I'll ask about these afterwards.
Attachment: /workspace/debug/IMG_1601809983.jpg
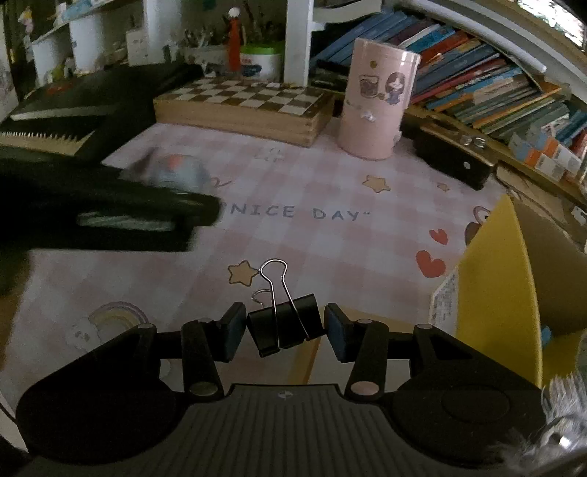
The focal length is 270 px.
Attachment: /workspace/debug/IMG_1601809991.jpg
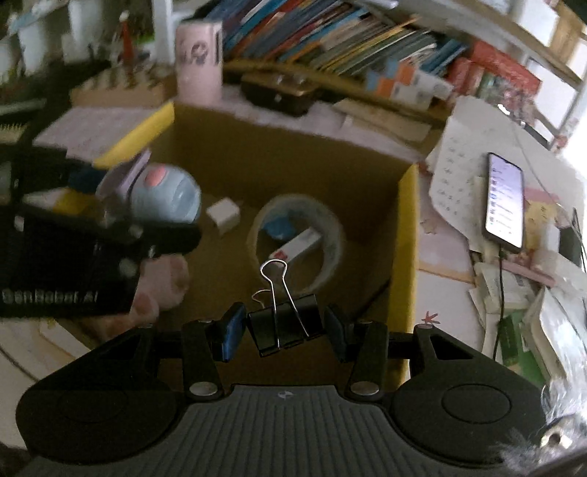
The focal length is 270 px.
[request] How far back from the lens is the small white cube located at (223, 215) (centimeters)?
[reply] roughly 27.3cm
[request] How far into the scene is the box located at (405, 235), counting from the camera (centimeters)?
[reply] roughly 17.0cm
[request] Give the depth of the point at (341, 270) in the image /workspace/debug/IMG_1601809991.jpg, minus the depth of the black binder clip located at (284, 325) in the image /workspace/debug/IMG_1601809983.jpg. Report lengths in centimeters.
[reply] 13.9cm
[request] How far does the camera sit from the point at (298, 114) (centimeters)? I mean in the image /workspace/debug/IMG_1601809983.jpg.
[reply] roughly 34.2cm
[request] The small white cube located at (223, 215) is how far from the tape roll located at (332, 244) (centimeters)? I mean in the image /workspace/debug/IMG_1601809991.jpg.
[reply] roughly 11.3cm
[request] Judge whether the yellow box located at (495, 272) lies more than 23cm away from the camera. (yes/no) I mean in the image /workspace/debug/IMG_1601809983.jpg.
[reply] no
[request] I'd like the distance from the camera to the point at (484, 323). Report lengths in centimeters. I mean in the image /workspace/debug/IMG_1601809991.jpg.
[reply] roughly 24.5cm
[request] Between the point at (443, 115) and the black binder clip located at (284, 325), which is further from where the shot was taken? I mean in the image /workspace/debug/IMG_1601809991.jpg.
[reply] the point at (443, 115)
